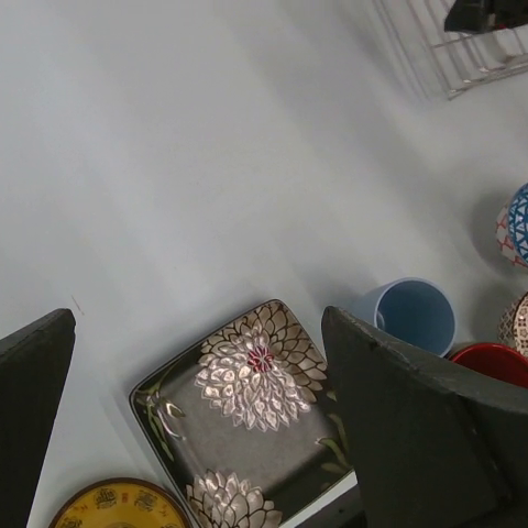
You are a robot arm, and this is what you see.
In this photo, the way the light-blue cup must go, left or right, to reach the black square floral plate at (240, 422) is left.
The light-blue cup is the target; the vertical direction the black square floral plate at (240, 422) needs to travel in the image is up.
